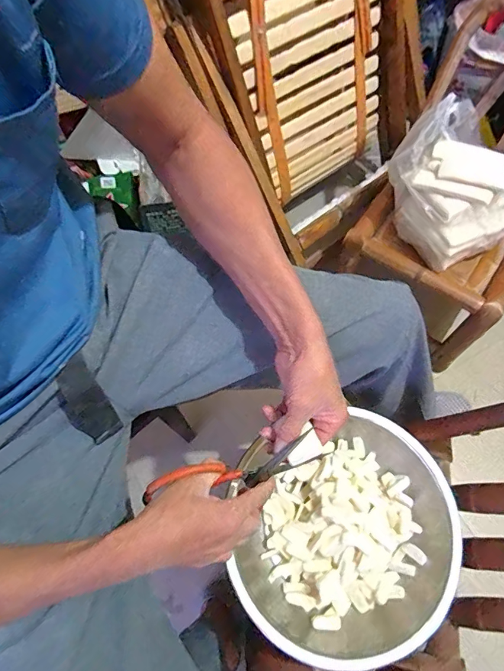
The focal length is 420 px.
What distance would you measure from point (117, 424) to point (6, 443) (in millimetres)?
101

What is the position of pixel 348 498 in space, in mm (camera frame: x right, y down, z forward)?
(143, 242, 599)

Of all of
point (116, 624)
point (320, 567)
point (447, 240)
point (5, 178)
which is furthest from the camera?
point (447, 240)

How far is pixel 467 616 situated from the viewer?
0.544 metres

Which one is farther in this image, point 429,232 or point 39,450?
point 429,232

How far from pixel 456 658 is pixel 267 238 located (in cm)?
63.5

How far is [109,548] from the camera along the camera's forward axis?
35.2 cm

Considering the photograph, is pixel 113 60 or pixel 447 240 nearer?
pixel 113 60

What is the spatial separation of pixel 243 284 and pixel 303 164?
804 mm

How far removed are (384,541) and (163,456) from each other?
543 millimetres

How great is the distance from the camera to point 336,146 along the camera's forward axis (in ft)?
3.764

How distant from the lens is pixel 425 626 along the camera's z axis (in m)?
0.525

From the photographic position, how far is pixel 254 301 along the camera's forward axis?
0.472 meters

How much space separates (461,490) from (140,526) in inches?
19.39

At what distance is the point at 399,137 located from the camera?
112.8 cm

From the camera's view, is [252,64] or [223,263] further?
[252,64]

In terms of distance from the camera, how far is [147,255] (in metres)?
0.499

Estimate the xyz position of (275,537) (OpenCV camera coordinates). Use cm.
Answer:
(3.6, 30.0, 59.7)

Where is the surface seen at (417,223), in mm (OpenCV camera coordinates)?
(340, -227, 866)

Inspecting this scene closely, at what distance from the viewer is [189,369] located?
1.655ft

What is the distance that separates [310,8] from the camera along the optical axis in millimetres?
906

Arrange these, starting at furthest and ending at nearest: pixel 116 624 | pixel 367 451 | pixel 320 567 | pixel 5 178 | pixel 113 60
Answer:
pixel 367 451 > pixel 320 567 > pixel 116 624 > pixel 113 60 > pixel 5 178

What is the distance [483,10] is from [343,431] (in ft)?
2.538
